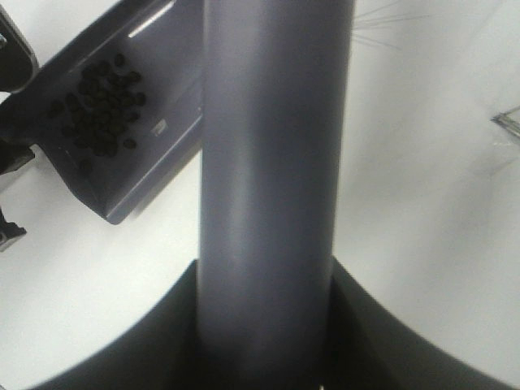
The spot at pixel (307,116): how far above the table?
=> 20.7 centimetres
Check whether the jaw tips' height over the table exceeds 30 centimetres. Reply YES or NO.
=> NO
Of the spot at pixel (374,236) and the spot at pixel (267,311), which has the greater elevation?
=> The spot at pixel (267,311)
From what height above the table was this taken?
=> 28.7 centimetres
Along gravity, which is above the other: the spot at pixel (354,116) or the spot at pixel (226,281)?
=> The spot at pixel (226,281)
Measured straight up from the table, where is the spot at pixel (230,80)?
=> 20.9 centimetres
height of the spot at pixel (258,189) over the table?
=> 20.9 centimetres
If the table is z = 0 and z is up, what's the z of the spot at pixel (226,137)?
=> 20.8 centimetres
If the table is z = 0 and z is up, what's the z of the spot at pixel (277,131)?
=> 20.9 centimetres
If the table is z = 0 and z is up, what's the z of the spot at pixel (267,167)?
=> 20.9 centimetres
